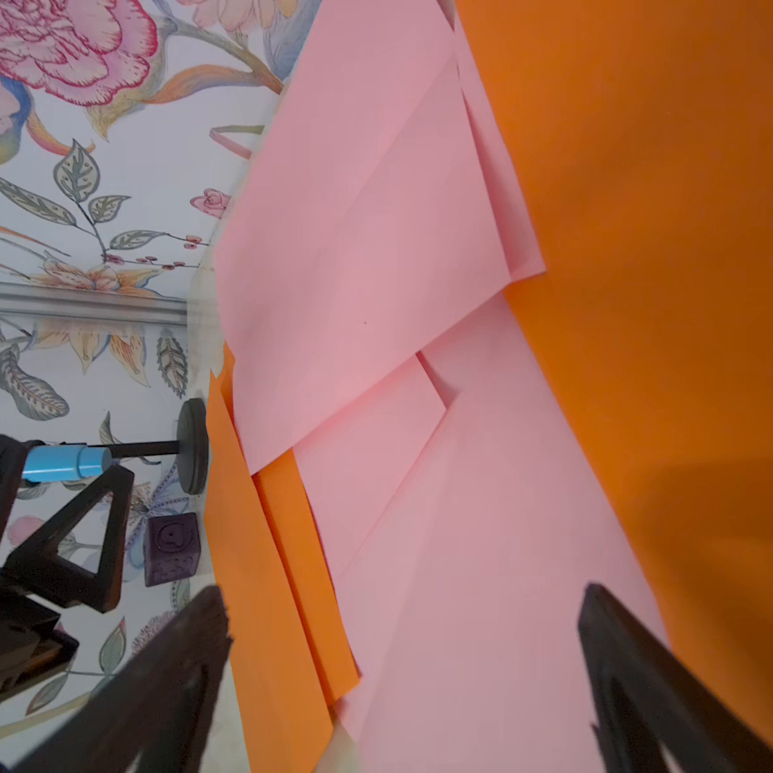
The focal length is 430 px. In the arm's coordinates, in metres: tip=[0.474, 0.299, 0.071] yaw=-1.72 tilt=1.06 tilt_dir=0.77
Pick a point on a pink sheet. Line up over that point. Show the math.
Pink sheet: pixel (495, 535)
Where the gripper would land: (551, 571)
Gap right in the picture ≈ -0.022 m
Gap up in the picture ≈ 0.005 m
Picture right, in the arm's axes = (cos(yaw), sin(yaw)) = (cos(-1.72), sin(-1.72)) = (-0.149, -0.989)
Picture up, in the arm's axes = (-sin(yaw), cos(yaw)) = (0.989, -0.149)
Move = gap right · picture right + gap up · picture up = -0.022 · (-0.149, -0.989) + 0.005 · (0.989, -0.149) = (0.008, 0.021) m
Goal = tip + move = (0.474, 0.299) + (0.008, 0.021) = (0.482, 0.320) m
Distance to move = √(0.008² + 0.021²) = 0.022 m
Lined up before moving (within 0.02 m)? 0.022 ≥ 0.02, so no
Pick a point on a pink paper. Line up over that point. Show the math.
Pink paper: pixel (358, 455)
Where the gripper would land: (551, 571)
Gap right in the picture ≈ -0.109 m
Gap up in the picture ≈ 0.024 m
Picture right, in the arm's axes = (cos(yaw), sin(yaw)) = (cos(-1.72), sin(-1.72)) = (-0.149, -0.989)
Picture up, in the arm's axes = (-sin(yaw), cos(yaw)) = (0.989, -0.149)
Move = gap right · picture right + gap up · picture up = -0.109 · (-0.149, -0.989) + 0.024 · (0.989, -0.149) = (0.040, 0.104) m
Goal = tip + move = (0.474, 0.299) + (0.040, 0.104) = (0.514, 0.403) m
Distance to move = √(0.040² + 0.104²) = 0.111 m
Lined up before moving (within 0.02 m)? 0.111 ≥ 0.02, so no
